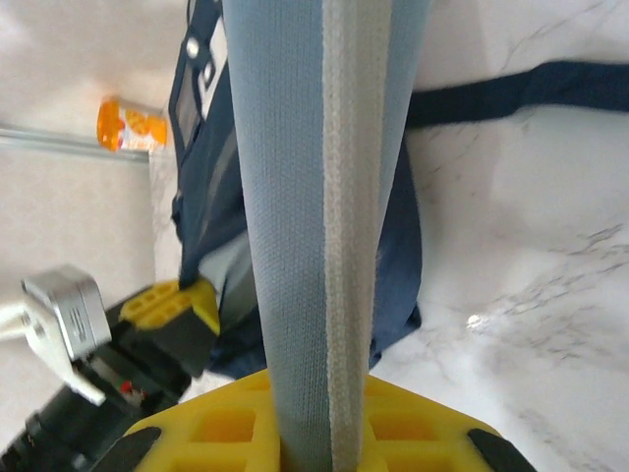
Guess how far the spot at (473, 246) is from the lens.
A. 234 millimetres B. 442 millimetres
A
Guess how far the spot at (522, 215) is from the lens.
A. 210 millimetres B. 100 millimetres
A
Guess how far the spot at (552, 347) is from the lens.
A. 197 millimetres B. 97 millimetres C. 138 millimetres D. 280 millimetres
A
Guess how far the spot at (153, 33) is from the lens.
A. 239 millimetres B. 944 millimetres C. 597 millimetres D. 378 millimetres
C
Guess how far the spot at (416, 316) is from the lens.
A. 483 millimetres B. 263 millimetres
B
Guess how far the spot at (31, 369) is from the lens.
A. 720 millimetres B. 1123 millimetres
A
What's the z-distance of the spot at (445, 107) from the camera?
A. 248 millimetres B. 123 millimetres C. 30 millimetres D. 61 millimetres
A
